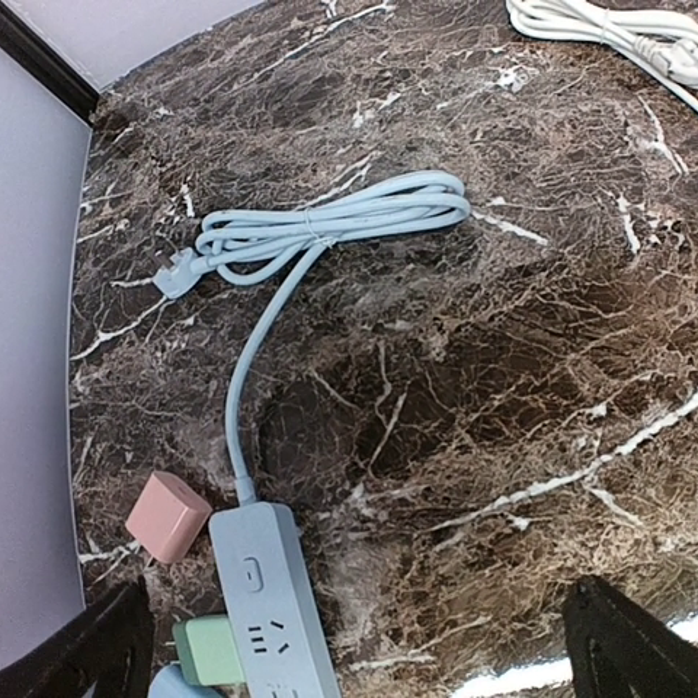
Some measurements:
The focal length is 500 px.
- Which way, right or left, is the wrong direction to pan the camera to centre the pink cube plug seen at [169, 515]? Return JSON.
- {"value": "right"}
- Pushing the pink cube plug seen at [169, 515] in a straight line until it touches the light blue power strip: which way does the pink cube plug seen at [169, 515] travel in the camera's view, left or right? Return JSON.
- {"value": "right"}
